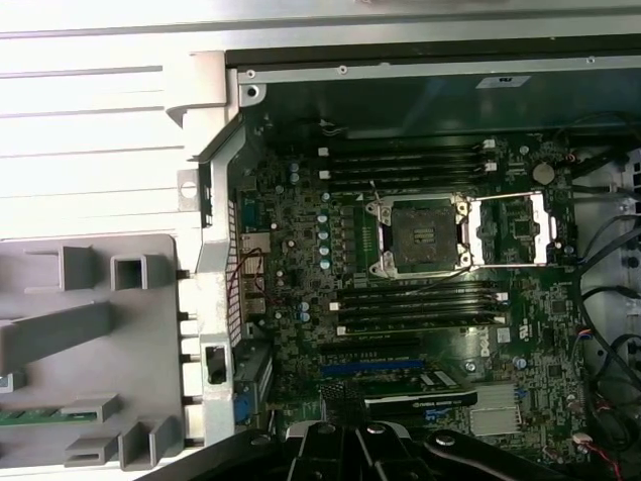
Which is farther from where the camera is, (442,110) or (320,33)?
(320,33)

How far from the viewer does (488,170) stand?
0.351 metres

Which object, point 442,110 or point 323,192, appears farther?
point 323,192

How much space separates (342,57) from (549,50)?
0.373ft

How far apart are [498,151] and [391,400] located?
24.2 cm

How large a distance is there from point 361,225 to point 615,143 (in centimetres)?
26.0

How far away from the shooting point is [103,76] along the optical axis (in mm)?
384

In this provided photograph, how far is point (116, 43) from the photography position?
0.386m

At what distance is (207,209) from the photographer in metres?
0.230

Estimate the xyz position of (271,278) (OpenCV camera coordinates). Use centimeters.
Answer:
(-4.4, 3.4, 35.6)

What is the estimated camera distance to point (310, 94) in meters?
0.241

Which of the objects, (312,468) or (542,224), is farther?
(542,224)

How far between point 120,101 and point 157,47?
0.063 metres

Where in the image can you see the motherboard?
(300, 301)

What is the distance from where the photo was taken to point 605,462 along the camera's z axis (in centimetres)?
35.3

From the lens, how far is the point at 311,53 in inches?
8.46

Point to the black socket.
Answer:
(418, 232)

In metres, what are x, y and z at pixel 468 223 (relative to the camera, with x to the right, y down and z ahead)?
(0.132, -0.015, 0.358)

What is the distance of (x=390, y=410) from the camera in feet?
0.956
